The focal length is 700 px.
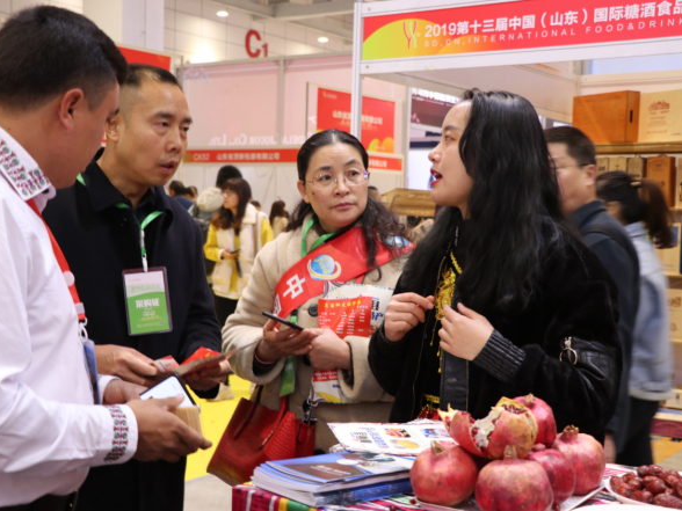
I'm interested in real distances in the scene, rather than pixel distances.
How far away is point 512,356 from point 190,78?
955 centimetres

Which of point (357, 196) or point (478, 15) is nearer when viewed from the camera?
point (357, 196)

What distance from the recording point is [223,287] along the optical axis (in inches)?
242

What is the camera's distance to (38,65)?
3.84 feet

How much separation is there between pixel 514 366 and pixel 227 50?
46.1ft

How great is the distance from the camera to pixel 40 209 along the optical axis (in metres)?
1.22

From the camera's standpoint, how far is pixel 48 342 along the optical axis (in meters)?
1.14

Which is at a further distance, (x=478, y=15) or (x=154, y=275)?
(x=478, y=15)

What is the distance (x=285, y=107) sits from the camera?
9491 millimetres

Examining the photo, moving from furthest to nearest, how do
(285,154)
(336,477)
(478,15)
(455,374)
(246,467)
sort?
(285,154) > (478,15) > (246,467) > (455,374) > (336,477)

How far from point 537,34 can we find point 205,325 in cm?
221

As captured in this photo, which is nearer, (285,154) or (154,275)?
(154,275)

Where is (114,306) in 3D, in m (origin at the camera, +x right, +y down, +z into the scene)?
(-0.60, 0.14, 1.86)

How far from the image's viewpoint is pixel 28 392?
1053 mm

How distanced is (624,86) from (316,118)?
14.2 ft

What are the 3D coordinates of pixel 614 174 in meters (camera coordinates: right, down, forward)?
(1.26, -0.37, 3.23)

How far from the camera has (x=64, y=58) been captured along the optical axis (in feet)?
3.92

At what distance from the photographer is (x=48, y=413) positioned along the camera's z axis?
3.51 ft

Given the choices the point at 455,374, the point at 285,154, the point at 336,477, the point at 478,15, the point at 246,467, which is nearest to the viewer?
the point at 336,477

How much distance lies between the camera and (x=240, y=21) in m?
14.6

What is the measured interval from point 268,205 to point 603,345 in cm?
905

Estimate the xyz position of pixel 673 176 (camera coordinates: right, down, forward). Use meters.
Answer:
(2.56, -0.61, 5.42)

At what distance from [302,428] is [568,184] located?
56.8 inches
